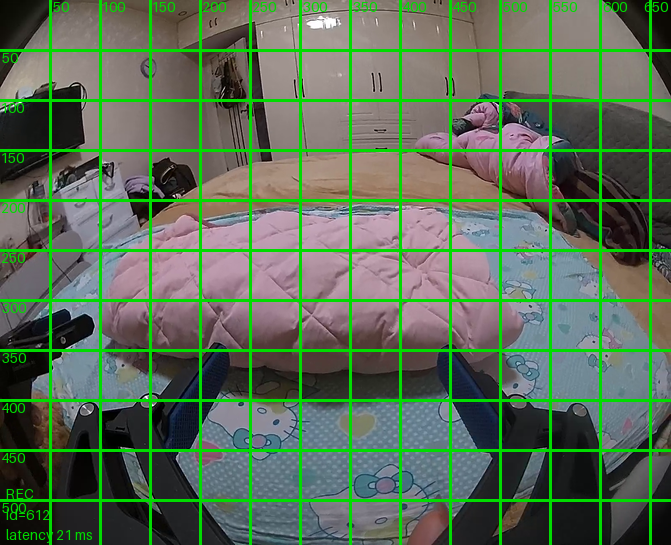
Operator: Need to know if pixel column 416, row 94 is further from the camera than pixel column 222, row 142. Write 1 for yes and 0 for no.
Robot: 0
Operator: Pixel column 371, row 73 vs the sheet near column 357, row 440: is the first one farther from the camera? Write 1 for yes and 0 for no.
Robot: 1
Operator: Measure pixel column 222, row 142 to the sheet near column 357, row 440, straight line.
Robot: ~3.760 m
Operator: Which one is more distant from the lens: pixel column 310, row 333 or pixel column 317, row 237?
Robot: pixel column 317, row 237
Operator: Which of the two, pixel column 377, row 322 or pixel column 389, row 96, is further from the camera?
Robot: pixel column 389, row 96
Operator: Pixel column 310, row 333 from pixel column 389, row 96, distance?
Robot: ~2.776 m
